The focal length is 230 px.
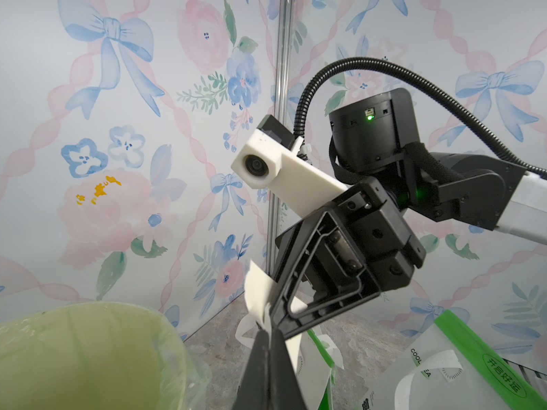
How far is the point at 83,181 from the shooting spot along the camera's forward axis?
0.379 m

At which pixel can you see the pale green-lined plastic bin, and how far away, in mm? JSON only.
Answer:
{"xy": [64, 340], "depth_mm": 279}

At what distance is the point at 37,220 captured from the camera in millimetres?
339

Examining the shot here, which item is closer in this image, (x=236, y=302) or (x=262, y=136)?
(x=262, y=136)

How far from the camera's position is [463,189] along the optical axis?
195 mm

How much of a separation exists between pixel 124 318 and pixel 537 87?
86.8 centimetres

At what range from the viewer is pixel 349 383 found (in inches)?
20.72

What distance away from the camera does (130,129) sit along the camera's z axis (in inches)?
16.93

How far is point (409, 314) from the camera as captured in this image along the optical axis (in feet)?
2.382

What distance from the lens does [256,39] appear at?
2.208 feet

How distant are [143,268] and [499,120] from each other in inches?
34.09

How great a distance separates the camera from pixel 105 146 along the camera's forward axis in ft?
1.310

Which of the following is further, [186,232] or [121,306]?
[186,232]

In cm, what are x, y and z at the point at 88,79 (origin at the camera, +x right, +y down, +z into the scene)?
(-29.7, -18.8, 36.6)

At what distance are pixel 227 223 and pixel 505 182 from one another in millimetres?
614

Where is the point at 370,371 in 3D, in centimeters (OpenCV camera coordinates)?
(23.8, 38.2, 56.0)

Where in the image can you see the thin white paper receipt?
[256, 291]

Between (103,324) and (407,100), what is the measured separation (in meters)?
0.415

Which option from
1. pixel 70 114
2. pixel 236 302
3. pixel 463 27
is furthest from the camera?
pixel 236 302
